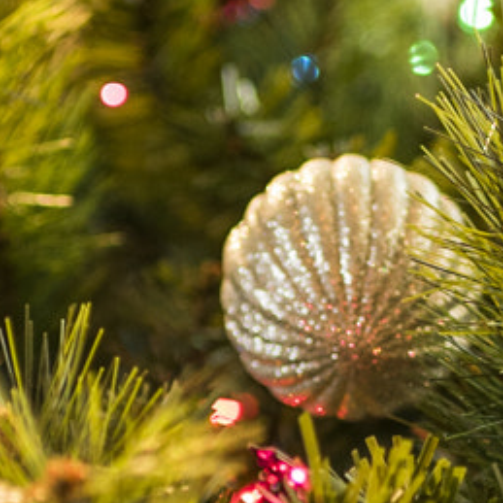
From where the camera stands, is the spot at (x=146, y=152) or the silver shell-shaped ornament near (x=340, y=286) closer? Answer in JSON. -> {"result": "silver shell-shaped ornament near (x=340, y=286)"}
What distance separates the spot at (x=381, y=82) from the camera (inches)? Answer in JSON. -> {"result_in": 24.9}
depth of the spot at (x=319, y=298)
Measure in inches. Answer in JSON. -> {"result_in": 16.1}
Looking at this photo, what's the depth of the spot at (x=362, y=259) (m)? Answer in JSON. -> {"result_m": 0.409}
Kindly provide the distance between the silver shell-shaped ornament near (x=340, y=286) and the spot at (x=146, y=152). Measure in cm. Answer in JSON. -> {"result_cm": 14.8}
